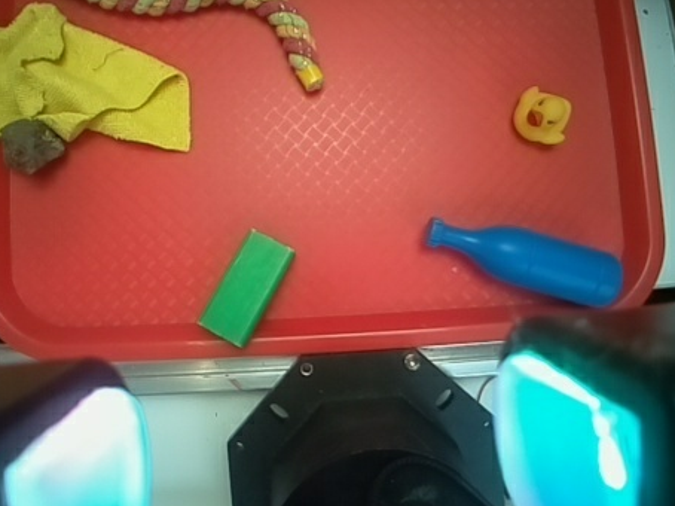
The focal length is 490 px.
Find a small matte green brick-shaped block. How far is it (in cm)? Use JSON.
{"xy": [246, 286], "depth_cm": 27.4}
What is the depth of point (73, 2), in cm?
30.9
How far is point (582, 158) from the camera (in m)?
0.31
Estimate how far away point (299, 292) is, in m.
0.30
